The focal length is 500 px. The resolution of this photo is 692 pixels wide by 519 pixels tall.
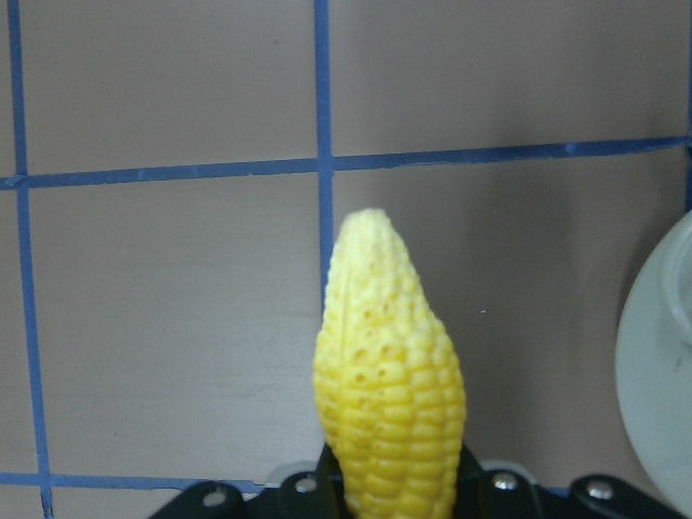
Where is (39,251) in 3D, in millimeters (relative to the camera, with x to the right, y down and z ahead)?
(-245, -6, 393)

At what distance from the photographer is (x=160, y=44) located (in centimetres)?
36.7

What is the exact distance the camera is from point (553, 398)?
0.34 metres

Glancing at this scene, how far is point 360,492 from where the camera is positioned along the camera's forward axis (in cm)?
12.8

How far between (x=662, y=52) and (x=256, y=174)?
28.0 cm

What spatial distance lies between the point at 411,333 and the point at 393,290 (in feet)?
0.04

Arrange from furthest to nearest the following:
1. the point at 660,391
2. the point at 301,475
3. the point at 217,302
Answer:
the point at 217,302
the point at 660,391
the point at 301,475

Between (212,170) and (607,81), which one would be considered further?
(212,170)

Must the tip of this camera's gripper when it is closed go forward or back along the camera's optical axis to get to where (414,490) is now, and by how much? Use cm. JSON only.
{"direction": "back", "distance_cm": 3.4}

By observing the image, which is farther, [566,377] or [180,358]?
[180,358]

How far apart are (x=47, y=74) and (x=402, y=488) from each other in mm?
407

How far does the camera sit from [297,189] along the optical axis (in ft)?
1.18

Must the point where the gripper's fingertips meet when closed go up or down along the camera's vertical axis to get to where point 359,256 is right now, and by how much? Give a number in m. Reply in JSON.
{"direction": "up", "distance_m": 0.059}

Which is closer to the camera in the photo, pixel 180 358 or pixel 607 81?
pixel 607 81

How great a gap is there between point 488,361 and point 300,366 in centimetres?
13.4

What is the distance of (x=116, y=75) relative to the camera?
37.4 centimetres

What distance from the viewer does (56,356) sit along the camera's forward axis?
1.301 feet

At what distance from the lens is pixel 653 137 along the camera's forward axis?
32.2 centimetres

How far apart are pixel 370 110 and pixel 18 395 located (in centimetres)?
35.9

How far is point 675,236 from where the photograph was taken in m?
0.30

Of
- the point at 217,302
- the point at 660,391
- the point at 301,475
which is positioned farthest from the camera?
the point at 217,302

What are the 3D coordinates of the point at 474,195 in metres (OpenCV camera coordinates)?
(0.084, -0.043, 0.341)

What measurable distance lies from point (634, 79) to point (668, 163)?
59 mm

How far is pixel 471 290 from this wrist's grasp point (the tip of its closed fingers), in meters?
0.20

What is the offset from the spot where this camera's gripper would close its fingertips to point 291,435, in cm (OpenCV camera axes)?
(-5.6, 7.3, 21.1)

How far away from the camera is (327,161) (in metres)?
0.35

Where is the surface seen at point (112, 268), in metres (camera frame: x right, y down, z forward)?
(-0.183, 0.008, 0.384)
